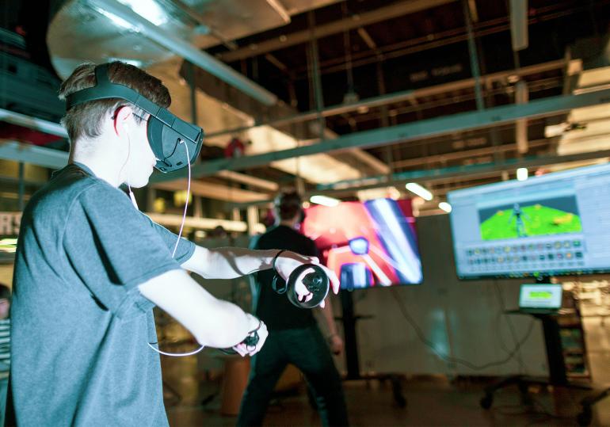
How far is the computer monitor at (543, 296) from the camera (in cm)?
289.1
